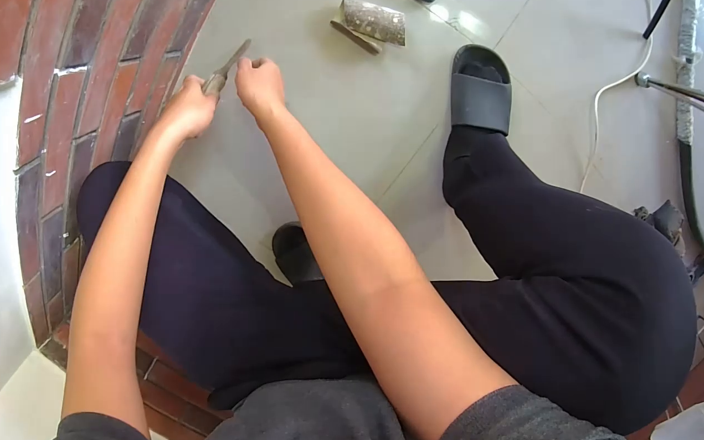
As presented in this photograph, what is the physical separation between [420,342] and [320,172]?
20.2cm

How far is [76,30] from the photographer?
0.247 m

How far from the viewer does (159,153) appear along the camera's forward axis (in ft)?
1.097

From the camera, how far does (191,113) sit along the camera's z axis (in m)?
0.364

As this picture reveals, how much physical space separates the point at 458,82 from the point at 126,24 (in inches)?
20.64

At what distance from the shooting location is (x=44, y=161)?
12.48 inches

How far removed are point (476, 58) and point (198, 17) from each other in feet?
1.629

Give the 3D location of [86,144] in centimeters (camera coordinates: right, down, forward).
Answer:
(-41.2, -12.3, 40.7)

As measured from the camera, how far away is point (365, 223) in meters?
0.330

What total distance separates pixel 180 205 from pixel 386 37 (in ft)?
1.381

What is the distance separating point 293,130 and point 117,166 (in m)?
0.284

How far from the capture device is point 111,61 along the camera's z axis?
0.352m

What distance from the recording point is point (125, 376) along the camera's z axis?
0.259m

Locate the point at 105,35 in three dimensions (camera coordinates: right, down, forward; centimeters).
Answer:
(-30.7, -24.3, 30.3)

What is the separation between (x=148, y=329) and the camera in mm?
384

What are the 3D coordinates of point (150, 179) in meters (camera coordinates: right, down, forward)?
(-0.222, -0.046, 0.329)

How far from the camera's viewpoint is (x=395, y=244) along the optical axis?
12.58 inches
